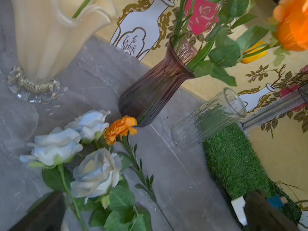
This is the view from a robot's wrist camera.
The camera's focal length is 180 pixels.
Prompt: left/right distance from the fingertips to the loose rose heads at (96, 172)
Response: It's 3.1 in to the left.

